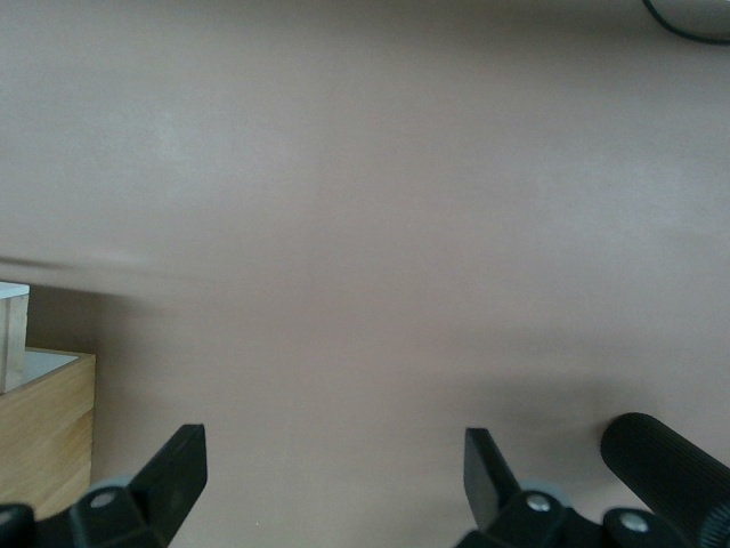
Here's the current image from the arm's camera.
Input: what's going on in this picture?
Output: a black gripper is over a plain pale pinkish-grey surface, with part of a light wooden box-like object at the left edge.
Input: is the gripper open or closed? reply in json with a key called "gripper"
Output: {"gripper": "open"}
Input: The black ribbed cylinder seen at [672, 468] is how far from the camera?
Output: 48.4 centimetres
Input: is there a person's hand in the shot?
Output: no, there's no hand in view.
